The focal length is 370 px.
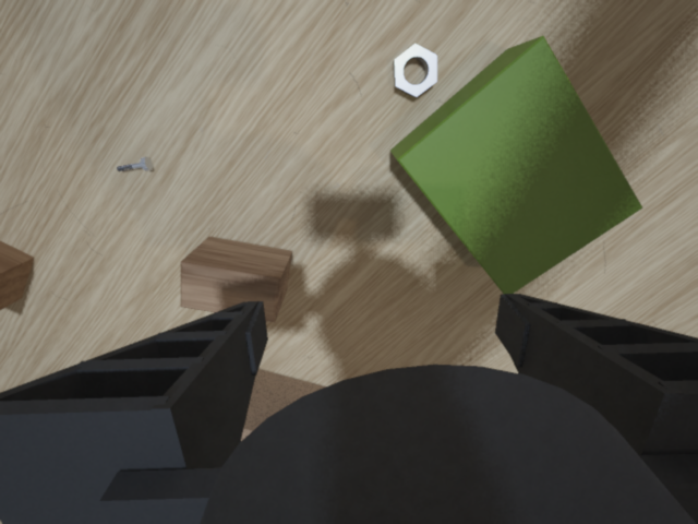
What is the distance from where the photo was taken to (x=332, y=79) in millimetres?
185

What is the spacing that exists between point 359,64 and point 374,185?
60 mm

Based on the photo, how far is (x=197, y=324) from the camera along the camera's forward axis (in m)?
0.10

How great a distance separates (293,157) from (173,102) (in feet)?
0.22

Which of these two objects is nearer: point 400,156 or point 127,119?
point 400,156

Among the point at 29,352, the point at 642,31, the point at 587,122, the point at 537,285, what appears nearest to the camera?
the point at 587,122

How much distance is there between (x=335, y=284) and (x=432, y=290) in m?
0.06

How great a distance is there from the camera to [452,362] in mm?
251

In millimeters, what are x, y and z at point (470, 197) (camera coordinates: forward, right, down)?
(168, 55, -29)

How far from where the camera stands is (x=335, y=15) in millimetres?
175

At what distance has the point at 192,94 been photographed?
189 millimetres

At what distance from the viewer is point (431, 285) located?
0.751 ft

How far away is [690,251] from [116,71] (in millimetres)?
331

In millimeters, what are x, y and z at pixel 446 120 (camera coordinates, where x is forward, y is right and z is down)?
(155, 41, -59)

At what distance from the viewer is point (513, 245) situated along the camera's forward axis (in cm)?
17.6

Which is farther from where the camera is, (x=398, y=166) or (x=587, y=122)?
(x=398, y=166)

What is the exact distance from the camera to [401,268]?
0.737ft
